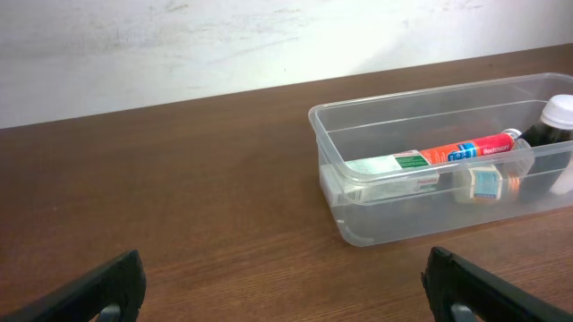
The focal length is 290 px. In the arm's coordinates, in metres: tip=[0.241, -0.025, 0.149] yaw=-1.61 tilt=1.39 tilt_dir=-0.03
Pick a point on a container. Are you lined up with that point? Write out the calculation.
Container: pixel (389, 124)
Where the gripper would land, going straight down: below the image
Offset right in the image ≈ 0.115 m
Offset up in the image ≈ 0.247 m
Image right, in the arm's axes = (cos(yaw), sin(yaw)) = (cos(-1.61), sin(-1.61)) = (-0.039, -0.999)
Image up, in the arm's axes = (-sin(yaw), cos(yaw)) = (0.999, -0.039)
Move = offset right × image right + offset up × image up = 0.115 × (-0.039, -0.999) + 0.247 × (0.999, -0.039) = (0.242, -0.125) m
New position = tip + move = (0.241, -0.025) + (0.242, -0.125) = (0.483, -0.150) m
Length of the move = √(0.242² + (-0.125)²) = 0.272 m
Lined up (within 0.02 m)? 0.272 ≥ 0.02, so no
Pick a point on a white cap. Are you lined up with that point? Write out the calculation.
White cap: pixel (558, 110)
Where the gripper would land, going straight down: below the image
Offset right in the image ≈ 0.243 m
Offset up in the image ≈ 0.182 m
Image right, in the arm's axes = (cos(yaw), sin(yaw)) = (cos(-1.61), sin(-1.61)) = (-0.039, -0.999)
Image up, in the arm's axes = (-sin(yaw), cos(yaw)) = (0.999, -0.039)
Move = offset right × image right + offset up × image up = 0.243 × (-0.039, -0.999) + 0.182 × (0.999, -0.039) = (0.172, -0.250) m
New position = tip + move = (0.241, -0.025) + (0.172, -0.250) = (0.413, -0.275) m
Length of the move = √(0.172² + (-0.250)²) = 0.303 m
Lined up (within 0.02 m)? 0.303 ≥ 0.02, so no
